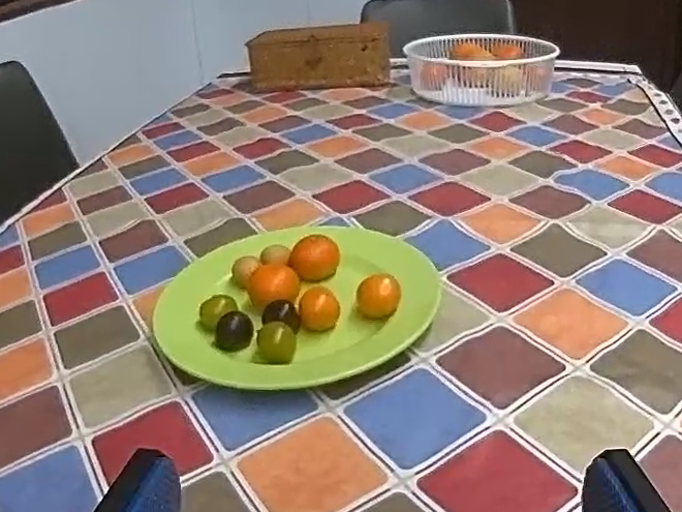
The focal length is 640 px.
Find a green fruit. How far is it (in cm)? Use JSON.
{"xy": [277, 343], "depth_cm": 43.0}
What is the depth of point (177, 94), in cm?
207.7
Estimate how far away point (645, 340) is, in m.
0.443
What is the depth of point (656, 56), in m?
2.367
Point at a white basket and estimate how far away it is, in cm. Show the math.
Pixel: (443, 78)
Edge pixels: (409, 70), (554, 70)
Apparent size = 554 - 409 = 145 px
True size ≈ 23.3 cm
Depth = focal length · true size / apparent size = 640 · 23.3 / 145 = 102.8 cm
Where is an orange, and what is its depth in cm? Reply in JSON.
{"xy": [317, 254], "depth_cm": 52.1}
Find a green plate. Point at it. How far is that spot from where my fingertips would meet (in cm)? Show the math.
Where the fingertips would meet: pixel (386, 455), depth ≈ 12.9 cm
Green plate: pixel (340, 353), depth ≈ 43.4 cm
Ahead = object depth - fingertip depth = 43.4 - 12.9 = 30.5 cm
Right of the fingertips ≈ -2.9 cm
Down from the fingertips ≈ 1.4 cm
Straight-line distance = √(ahead² + right² + down²) = √(30.5² + (-2.9)² + 1.4²) = 30.7 cm
